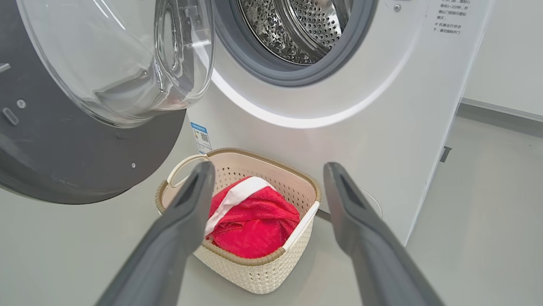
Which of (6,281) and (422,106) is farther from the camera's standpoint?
(6,281)

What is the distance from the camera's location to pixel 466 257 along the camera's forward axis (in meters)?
0.525

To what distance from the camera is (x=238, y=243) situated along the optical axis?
488 millimetres

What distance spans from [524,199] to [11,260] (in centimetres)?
115.8

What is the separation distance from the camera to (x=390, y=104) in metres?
0.409

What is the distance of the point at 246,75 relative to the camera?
0.547 metres

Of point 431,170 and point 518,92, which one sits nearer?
point 431,170

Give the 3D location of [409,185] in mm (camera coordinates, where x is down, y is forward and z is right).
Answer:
(52, 455, 220)

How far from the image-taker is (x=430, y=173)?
429 mm

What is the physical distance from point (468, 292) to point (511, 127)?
644mm

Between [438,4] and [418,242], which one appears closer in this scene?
[438,4]

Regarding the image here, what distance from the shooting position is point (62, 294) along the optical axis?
49.0 cm

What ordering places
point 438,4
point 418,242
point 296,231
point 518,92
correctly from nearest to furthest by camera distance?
point 438,4 < point 296,231 < point 418,242 < point 518,92

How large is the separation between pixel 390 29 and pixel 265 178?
0.349 m

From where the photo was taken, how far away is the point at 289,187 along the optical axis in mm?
564

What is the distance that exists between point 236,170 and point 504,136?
2.664ft

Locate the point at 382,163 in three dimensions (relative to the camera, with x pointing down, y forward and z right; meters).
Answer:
(0.018, 0.464, 0.180)

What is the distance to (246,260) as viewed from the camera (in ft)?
1.347

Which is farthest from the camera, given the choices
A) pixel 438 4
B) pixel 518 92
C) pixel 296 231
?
pixel 518 92

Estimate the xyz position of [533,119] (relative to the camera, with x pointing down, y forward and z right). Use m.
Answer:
(-0.094, 0.800, 0.738)

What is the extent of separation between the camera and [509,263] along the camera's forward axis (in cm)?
50.8

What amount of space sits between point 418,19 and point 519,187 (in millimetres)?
575

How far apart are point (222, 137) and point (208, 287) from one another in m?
0.333
